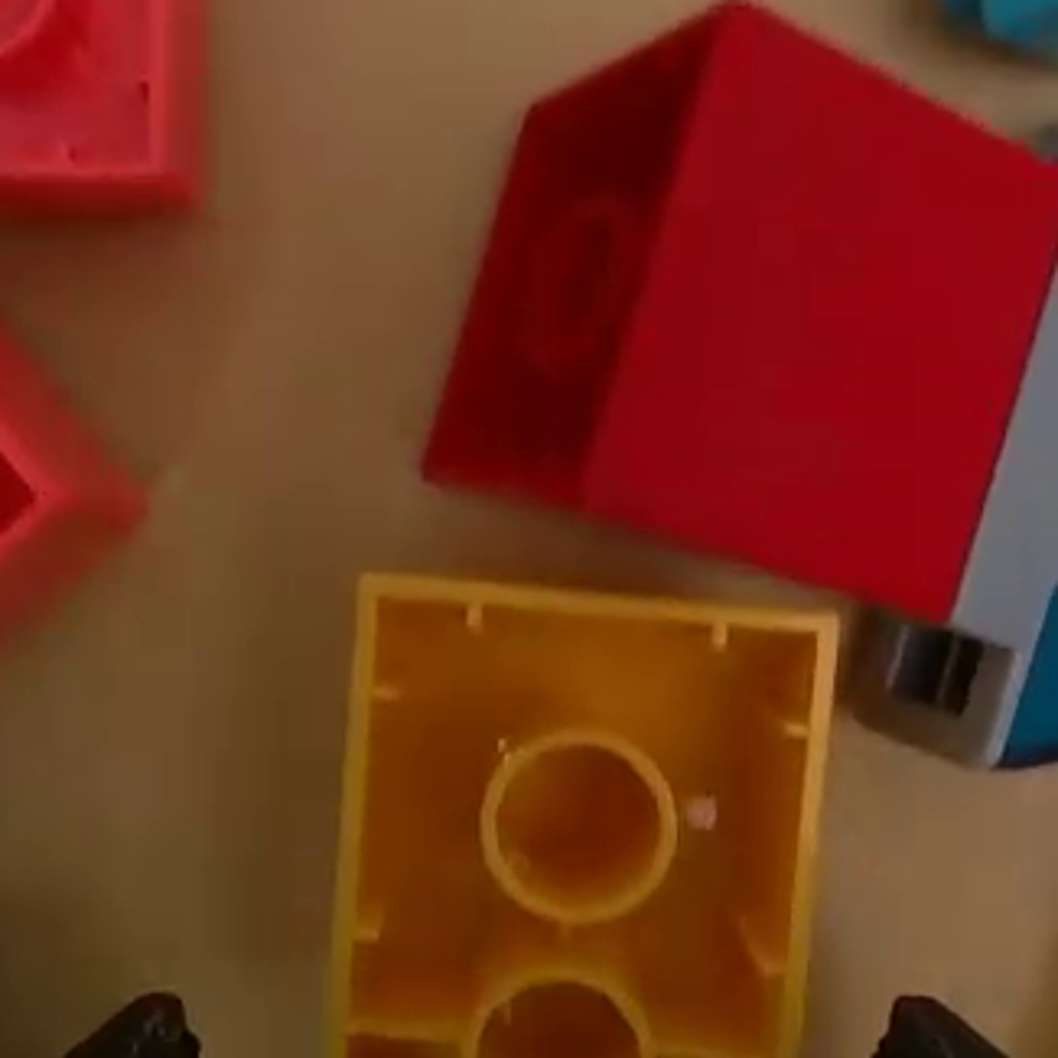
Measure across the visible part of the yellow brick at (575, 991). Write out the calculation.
Actual size: about 3.2 cm
Endpoints: (331, 973), (802, 1009)
Size in pixels = sqrt((802 - 331)^2 + (1009 - 973)^2) = 472 px
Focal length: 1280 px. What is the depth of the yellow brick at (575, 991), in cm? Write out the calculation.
Depth = focal length * actual size / size in pixels = 1280 * 3.2 / 472 = 8.7 cm
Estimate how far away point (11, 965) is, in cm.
11.0
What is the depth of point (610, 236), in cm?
8.4
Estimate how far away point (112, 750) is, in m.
0.109
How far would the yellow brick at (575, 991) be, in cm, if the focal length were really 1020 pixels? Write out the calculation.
Depth = focal length * actual size / size in pixels = 1020 * 3.2 / 472 = 6.9 cm
